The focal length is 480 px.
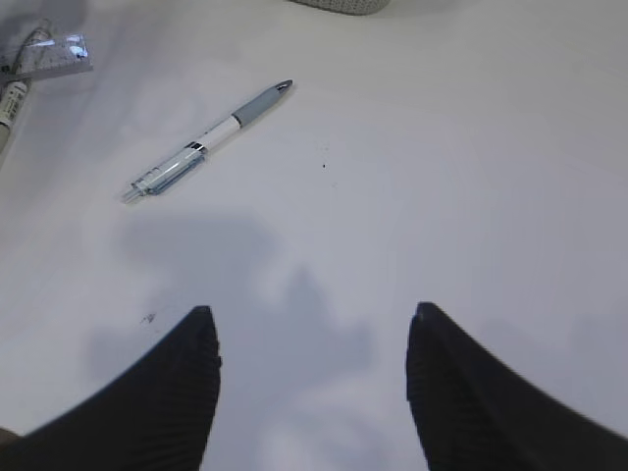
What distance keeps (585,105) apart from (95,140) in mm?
369

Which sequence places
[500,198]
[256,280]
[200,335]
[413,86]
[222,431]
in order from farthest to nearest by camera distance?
1. [413,86]
2. [500,198]
3. [256,280]
4. [222,431]
5. [200,335]

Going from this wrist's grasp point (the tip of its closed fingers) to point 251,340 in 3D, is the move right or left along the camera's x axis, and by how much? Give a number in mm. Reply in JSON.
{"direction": "left", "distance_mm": 37}

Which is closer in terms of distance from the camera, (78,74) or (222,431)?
(222,431)

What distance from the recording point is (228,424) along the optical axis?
0.270 metres

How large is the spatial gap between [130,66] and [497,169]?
0.280 metres

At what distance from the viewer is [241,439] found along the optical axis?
26.8 centimetres

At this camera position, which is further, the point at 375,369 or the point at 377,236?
the point at 377,236

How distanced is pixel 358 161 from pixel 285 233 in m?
0.077

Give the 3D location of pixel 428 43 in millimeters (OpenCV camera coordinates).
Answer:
(92, -141, 395)

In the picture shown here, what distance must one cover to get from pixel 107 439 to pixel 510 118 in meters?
0.370

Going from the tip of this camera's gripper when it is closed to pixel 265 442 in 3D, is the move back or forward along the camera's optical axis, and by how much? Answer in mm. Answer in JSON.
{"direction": "forward", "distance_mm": 147}

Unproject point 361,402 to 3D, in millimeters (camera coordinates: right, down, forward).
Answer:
(27, 108, 281)

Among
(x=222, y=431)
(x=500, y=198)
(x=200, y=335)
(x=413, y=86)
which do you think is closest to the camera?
(x=200, y=335)

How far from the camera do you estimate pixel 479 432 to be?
7.7 cm

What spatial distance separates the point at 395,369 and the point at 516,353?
77mm

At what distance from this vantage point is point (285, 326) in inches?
11.57

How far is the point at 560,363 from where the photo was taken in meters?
0.301

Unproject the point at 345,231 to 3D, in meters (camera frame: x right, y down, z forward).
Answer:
(0.021, 0.010, 0.322)

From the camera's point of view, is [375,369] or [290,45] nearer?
[375,369]

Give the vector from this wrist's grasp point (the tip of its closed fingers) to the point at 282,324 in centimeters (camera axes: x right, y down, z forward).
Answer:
(-1.9, 4.1, 17.3)

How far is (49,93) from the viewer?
0.343 m

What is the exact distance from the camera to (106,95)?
34.7 centimetres

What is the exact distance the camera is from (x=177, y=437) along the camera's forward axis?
8.7 centimetres

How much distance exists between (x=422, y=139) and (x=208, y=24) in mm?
191

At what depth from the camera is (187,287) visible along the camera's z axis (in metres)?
0.298

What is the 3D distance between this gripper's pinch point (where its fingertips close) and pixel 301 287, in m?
0.184
